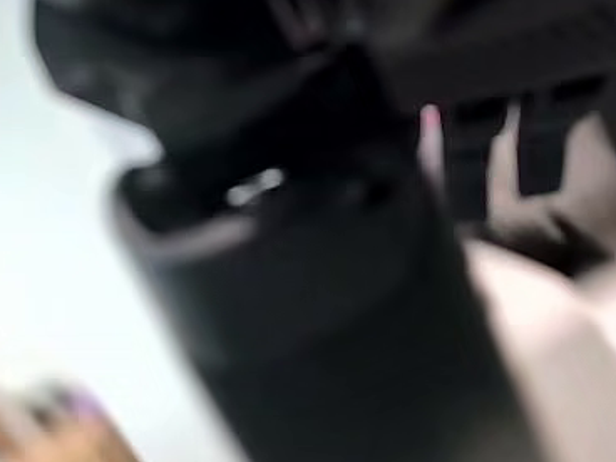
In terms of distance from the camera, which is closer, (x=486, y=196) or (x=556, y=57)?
(x=556, y=57)

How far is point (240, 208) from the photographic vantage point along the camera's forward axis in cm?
6.1

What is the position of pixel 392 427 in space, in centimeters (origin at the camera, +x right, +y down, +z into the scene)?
(1.3, 3.0, 7.8)

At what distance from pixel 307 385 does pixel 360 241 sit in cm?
2.4

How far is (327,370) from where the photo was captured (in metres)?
0.075

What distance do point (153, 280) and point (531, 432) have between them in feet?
0.195

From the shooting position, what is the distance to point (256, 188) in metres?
0.063

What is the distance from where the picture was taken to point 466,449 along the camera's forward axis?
0.249 ft

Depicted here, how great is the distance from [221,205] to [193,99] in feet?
0.050

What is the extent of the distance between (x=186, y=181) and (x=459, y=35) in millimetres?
36

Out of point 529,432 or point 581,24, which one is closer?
point 581,24

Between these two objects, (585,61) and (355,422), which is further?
(355,422)

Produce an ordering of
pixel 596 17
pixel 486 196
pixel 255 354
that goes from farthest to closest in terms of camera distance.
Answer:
pixel 486 196 → pixel 255 354 → pixel 596 17

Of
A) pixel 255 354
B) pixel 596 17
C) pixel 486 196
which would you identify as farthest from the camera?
pixel 486 196

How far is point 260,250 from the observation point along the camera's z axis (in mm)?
63

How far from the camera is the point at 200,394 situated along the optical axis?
0.069m

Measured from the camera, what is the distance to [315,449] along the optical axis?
76mm

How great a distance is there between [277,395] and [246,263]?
2.1 cm

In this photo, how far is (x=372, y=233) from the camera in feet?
0.205

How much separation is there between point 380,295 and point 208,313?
0.023 metres

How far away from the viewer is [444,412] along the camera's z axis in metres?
0.075

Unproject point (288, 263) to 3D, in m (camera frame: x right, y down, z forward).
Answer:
(-0.002, 0.004, 0.065)

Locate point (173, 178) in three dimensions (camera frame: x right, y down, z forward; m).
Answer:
(-0.016, -0.006, 0.062)
